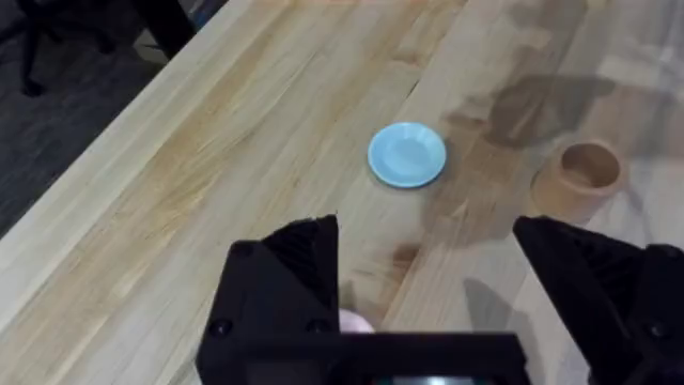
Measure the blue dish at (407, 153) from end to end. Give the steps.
True size ≈ 7.9 cm
Edge pixels: (368, 155), (446, 155)
Size in the image = 446 − 368 = 78 px
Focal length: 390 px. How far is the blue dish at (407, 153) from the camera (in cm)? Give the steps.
Distance = focal length × true size / size in the image = 390 × 7.9 / 78 = 39.5 cm
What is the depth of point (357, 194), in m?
0.400
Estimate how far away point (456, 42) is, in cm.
47.9
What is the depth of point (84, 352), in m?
0.363
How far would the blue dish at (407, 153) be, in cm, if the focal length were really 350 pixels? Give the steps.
Distance = focal length × true size / size in the image = 350 × 7.9 / 78 = 35.4 cm
